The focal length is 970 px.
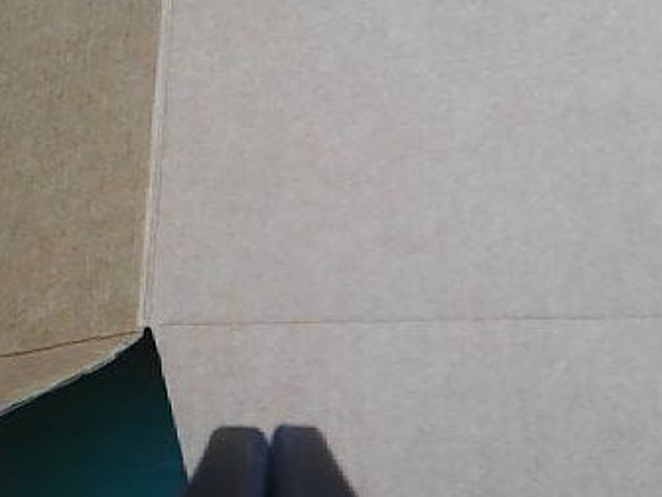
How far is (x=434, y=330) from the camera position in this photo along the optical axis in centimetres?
24.2

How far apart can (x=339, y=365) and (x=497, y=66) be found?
0.316 ft

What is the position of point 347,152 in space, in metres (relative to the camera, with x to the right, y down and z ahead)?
(0.005, -0.026, 0.267)

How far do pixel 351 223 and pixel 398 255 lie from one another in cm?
1.6

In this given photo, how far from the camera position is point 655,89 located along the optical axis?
0.265 m

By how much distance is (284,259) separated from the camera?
0.256m

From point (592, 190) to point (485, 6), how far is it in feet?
0.214

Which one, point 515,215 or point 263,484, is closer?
point 263,484

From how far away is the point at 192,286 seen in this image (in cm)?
25.6

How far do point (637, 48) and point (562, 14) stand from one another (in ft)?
0.074

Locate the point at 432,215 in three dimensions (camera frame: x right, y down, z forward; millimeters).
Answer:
(26, -8, 256)

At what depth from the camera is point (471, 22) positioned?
28.1 cm

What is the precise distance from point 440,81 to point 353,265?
60 millimetres

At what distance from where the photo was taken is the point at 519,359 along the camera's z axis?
23.6 cm

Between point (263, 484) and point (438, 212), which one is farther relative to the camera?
point (438, 212)

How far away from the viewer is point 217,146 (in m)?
0.274

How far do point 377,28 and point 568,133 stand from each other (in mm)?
63

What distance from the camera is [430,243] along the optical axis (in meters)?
0.253

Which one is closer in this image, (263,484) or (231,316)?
(263,484)

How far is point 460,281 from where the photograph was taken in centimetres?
24.7

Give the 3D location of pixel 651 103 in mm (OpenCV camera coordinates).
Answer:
(83, -38, 263)
